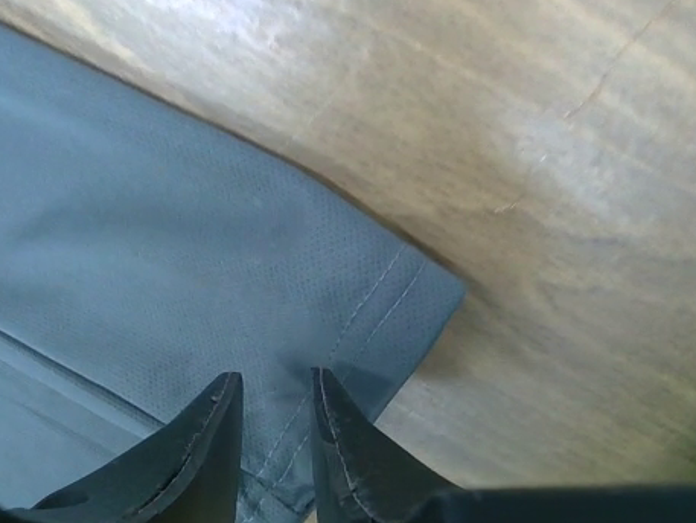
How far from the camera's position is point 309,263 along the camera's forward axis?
0.523 feet

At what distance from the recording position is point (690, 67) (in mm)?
140

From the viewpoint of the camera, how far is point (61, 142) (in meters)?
0.161

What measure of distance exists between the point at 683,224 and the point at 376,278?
0.073m

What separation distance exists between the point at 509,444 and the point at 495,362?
0.082ft

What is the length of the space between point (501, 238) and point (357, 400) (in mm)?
58

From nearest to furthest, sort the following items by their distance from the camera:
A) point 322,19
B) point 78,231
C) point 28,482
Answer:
point 322,19, point 78,231, point 28,482

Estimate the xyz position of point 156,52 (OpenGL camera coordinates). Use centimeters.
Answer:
(-4.9, 5.3, -15.3)

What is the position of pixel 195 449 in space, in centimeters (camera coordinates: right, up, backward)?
(-2.4, -3.0, -9.2)

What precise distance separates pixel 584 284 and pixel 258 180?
0.282ft

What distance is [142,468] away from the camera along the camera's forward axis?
83mm

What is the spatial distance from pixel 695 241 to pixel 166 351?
14.0 centimetres

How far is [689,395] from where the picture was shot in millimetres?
158

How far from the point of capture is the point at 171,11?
15.0 centimetres

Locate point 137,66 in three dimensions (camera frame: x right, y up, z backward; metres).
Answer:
(-0.054, 0.050, -0.155)

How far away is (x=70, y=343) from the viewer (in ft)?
0.578

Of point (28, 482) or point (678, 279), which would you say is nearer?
point (678, 279)

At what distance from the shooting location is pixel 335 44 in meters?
0.148

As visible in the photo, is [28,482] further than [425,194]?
Yes

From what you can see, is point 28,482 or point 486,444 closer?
point 486,444

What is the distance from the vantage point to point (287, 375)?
0.169 meters

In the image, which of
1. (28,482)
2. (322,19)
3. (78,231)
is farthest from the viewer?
(28,482)

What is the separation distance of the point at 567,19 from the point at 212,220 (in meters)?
0.096
